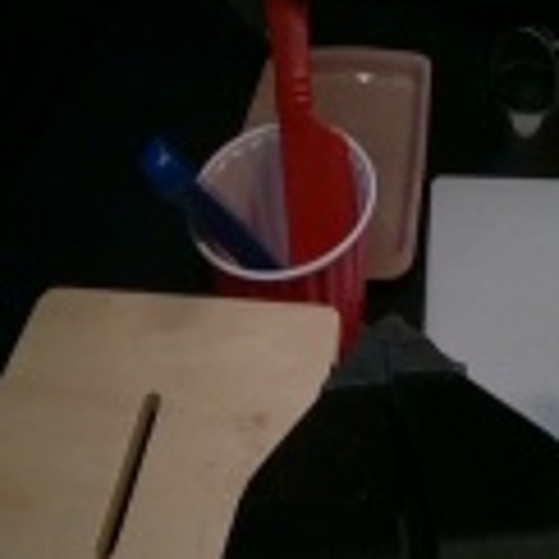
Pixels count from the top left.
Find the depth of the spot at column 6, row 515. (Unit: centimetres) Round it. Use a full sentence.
Looking through the camera, the spot at column 6, row 515 is about 31 centimetres away.
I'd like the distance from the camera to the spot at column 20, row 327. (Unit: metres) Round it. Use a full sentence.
From where the picture was taken, the spot at column 20, row 327 is about 0.57 metres away.
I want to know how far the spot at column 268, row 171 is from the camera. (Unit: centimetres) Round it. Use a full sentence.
Seen from the camera, the spot at column 268, row 171 lies at a depth of 47 centimetres.
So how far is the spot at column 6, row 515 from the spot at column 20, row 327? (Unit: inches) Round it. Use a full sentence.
The spot at column 6, row 515 and the spot at column 20, row 327 are 11 inches apart.
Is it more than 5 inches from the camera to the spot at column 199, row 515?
yes
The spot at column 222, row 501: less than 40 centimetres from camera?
yes
